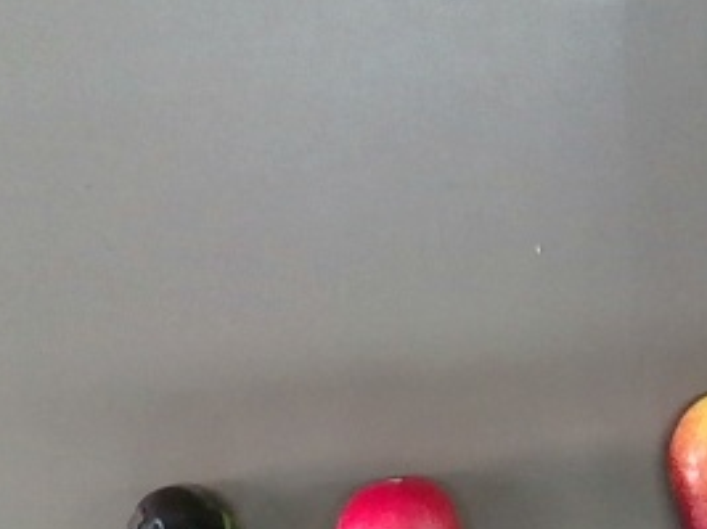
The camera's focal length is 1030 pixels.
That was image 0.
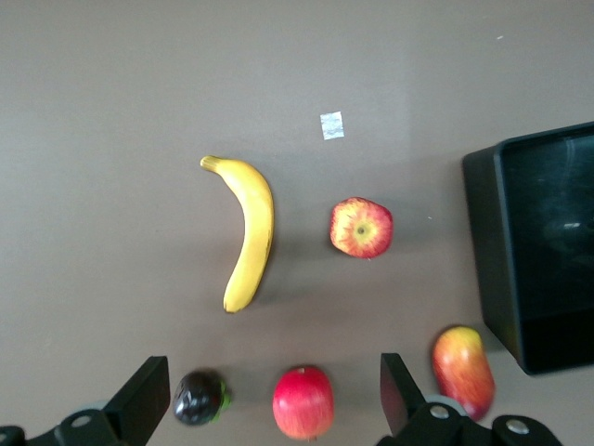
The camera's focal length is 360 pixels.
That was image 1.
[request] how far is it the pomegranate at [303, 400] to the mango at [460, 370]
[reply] Going straight from the pomegranate at [303, 400] to the mango at [460, 370] covers 18.7 cm.
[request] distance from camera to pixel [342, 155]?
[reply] Pixel [342, 155] lies at roughly 43.2 cm from the camera.
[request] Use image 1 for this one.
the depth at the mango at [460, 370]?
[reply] The depth of the mango at [460, 370] is 41.8 cm.
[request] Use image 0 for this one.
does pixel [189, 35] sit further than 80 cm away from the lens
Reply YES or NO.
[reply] NO
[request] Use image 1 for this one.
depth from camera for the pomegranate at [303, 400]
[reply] The pomegranate at [303, 400] has a depth from the camera of 40.9 cm.
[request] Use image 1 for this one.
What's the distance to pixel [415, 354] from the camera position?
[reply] Measured from the camera, pixel [415, 354] is 46.6 cm away.
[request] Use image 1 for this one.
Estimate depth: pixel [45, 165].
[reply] Pixel [45, 165] is at a depth of 44.0 cm.
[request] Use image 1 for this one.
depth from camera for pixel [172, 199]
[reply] The z-distance from the camera to pixel [172, 199] is 44.4 cm.
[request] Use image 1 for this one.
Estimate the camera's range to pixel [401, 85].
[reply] Pixel [401, 85] is at a depth of 41.9 cm.
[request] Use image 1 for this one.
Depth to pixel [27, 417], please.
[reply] As far as I can tell, pixel [27, 417] is 48.9 cm from the camera.
